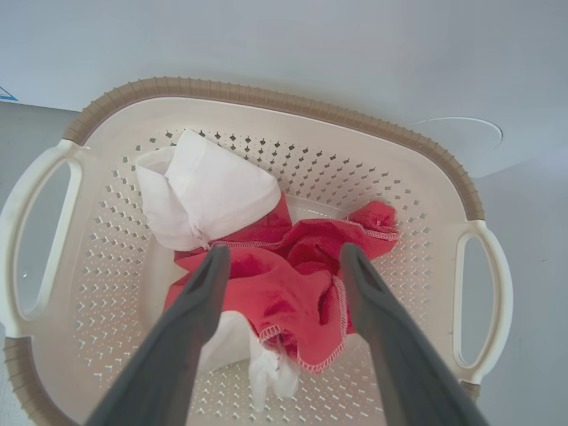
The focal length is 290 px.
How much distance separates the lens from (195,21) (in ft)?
0.609

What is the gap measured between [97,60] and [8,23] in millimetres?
56

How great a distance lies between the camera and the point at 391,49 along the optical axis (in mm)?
198

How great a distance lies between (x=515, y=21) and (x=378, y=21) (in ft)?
0.266

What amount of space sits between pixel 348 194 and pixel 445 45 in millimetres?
135

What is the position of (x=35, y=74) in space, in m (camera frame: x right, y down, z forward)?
(-0.213, -0.119, 0.243)

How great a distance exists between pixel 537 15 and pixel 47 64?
0.347 meters

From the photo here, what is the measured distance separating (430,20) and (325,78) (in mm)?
81

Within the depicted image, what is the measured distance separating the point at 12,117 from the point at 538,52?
18.92 inches

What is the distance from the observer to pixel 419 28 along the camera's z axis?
18.0 cm

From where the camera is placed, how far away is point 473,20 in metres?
0.170

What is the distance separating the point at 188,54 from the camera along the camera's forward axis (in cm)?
21.4

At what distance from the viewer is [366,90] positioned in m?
0.242

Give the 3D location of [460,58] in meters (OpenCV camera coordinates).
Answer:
(0.124, -0.108, 0.201)

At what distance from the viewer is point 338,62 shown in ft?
0.702

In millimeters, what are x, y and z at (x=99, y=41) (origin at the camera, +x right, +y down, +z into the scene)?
(-131, -122, 205)

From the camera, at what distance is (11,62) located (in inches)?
8.97

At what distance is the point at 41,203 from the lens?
24.5 cm
